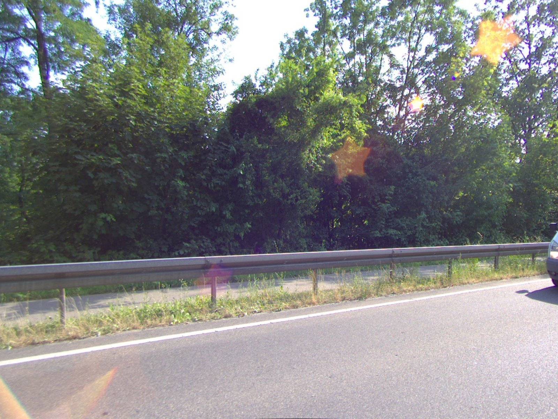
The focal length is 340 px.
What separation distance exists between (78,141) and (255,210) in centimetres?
464

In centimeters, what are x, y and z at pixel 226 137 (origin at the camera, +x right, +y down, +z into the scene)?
(-145, -195, 975)

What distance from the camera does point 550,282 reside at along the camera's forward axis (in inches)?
297

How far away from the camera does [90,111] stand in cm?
906

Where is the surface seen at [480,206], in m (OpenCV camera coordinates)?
(8.40, -0.13, 13.87)

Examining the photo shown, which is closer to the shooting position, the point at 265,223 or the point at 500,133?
the point at 265,223

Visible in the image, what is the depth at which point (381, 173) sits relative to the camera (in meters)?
14.0

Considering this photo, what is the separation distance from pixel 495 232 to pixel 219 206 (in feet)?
41.3

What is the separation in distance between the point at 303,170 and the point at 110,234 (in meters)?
5.82

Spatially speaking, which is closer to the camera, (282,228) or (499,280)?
(499,280)

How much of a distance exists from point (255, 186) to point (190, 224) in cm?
193

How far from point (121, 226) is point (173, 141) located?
2643 mm

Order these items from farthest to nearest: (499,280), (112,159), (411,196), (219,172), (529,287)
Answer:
(411,196) → (219,172) → (112,159) → (499,280) → (529,287)

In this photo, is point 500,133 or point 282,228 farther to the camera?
point 500,133

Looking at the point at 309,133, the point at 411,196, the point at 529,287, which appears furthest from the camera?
the point at 411,196

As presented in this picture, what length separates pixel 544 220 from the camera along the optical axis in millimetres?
17590

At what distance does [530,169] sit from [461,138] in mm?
8722

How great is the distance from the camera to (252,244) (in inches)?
415

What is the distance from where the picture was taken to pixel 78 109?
892 cm

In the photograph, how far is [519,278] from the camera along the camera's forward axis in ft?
25.6

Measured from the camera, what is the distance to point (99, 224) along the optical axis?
26.5ft

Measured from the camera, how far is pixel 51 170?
8137 millimetres

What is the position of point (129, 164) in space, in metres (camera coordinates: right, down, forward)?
(-3.42, -0.98, 8.09)
